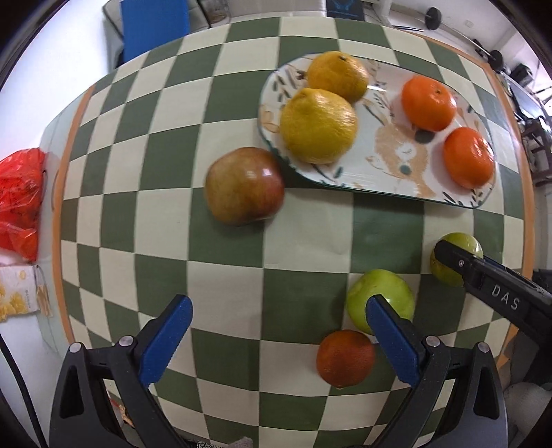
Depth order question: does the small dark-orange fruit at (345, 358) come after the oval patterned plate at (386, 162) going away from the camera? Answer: no
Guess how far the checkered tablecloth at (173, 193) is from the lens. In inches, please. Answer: 8.0in
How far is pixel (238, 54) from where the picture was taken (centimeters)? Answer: 19.7cm
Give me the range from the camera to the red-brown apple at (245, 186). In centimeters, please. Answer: 13.6cm
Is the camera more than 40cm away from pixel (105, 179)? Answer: no
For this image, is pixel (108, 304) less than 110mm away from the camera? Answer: no
